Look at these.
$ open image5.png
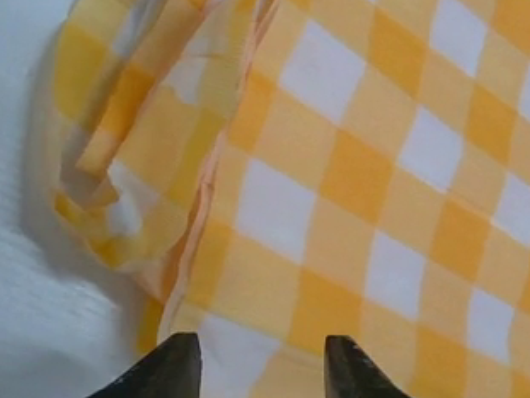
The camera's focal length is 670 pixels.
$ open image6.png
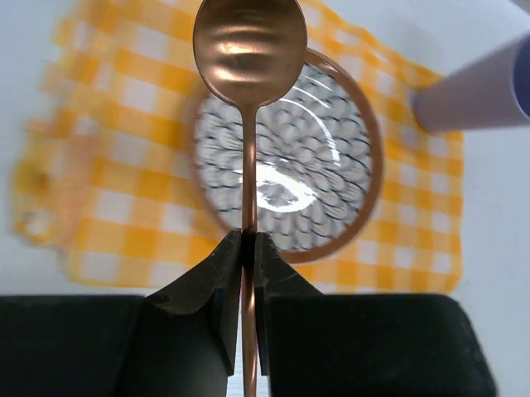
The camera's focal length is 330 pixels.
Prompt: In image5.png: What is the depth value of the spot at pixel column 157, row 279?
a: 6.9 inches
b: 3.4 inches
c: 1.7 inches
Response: a

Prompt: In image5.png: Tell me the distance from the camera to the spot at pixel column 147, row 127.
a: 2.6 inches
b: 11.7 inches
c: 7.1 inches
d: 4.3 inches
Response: c

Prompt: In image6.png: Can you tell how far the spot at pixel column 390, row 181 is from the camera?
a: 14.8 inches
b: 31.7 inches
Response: a

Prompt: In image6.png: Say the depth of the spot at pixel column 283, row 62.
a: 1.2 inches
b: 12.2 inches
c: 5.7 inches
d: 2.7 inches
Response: c

